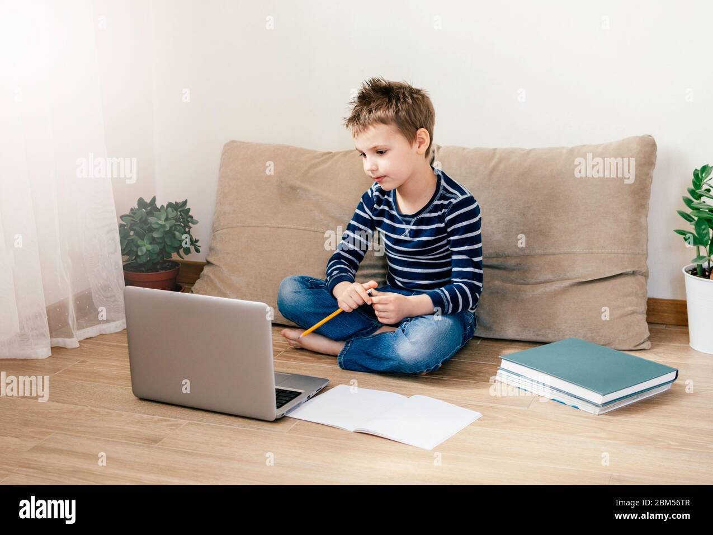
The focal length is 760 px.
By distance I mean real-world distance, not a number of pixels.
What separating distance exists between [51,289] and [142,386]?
20.6 inches

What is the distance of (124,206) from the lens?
7.68 ft

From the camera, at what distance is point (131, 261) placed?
7.20 ft

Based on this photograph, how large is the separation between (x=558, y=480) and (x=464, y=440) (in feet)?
0.66

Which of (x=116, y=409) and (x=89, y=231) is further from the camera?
(x=89, y=231)

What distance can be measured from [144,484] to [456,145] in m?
1.24

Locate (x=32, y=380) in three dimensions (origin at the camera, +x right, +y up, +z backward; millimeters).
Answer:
(-730, -255, -1701)

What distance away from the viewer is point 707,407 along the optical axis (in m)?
1.54

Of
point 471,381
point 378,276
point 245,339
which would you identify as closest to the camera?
point 245,339

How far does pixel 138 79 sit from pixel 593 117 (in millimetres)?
1351

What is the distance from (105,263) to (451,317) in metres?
0.94

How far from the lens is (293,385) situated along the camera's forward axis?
64.1 inches

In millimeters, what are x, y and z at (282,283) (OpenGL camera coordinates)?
(-190, -41, -1932)

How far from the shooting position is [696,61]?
6.20 feet

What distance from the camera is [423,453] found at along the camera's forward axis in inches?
53.3

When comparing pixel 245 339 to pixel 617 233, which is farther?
pixel 617 233

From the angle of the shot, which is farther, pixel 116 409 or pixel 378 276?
pixel 378 276

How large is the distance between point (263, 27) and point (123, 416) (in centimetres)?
126

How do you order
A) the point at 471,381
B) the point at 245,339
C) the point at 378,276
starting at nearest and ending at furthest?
the point at 245,339 → the point at 471,381 → the point at 378,276

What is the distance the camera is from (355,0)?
83.8 inches

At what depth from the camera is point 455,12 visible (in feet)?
6.70

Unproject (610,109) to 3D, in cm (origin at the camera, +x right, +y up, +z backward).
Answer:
(66, 41, -198)

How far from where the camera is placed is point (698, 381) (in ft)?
5.47
